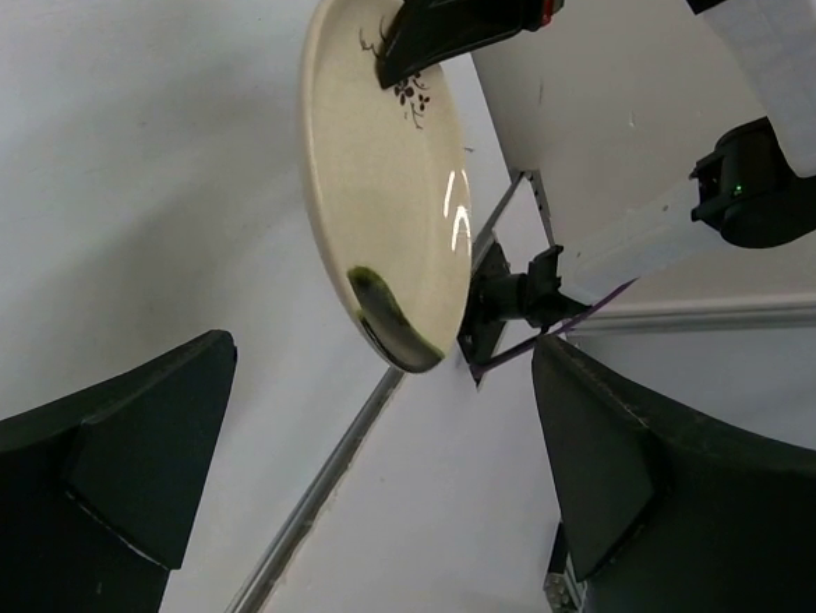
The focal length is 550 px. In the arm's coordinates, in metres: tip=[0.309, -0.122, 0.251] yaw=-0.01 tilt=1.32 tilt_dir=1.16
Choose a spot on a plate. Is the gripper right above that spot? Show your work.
Plate: at (384, 180)
Where the gripper would land: (1, 371)
Error right in the picture ~ 0.055 m
Error up in the picture ~ 0.077 m
Picture right, in the arm's axes = (cos(yaw), sin(yaw)) = (cos(-0.01), sin(-0.01)) = (1.000, -0.010)
Picture up, in the arm's axes = (-sin(yaw), cos(yaw)) = (0.010, 1.000)
Move = error right * picture right + error up * picture up = 0.055 * (1.000, -0.010) + 0.077 * (0.010, 1.000) = (0.056, 0.076) m
New position = tip + move = (0.309, -0.122) + (0.056, 0.076) = (0.365, -0.046) m
Distance to move = sqrt(0.056**2 + 0.076**2) = 0.094 m
Lined up (within 0.02 m)? 0.094 >= 0.02, so no
